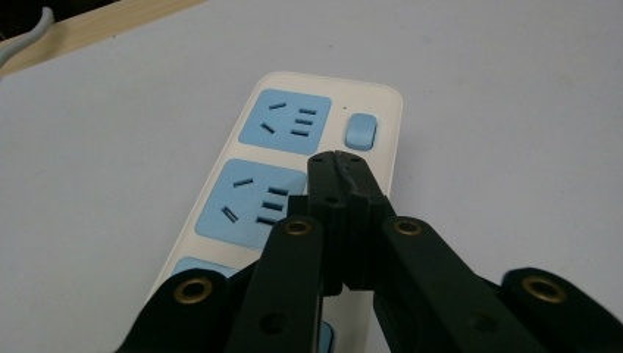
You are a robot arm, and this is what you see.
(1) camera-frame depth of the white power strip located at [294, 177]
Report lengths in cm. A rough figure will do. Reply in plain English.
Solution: From the lens, the white power strip located at [294, 177] is about 12 cm away.
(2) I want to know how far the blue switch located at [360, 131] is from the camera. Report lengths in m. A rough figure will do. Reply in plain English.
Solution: The distance between the lens and the blue switch located at [360, 131] is 0.13 m.
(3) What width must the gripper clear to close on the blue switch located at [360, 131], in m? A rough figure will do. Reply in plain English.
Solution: The blue switch located at [360, 131] has a width of 0.01 m.
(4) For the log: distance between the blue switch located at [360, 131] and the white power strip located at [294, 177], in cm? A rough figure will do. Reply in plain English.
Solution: distance from the blue switch located at [360, 131] to the white power strip located at [294, 177] is roughly 3 cm
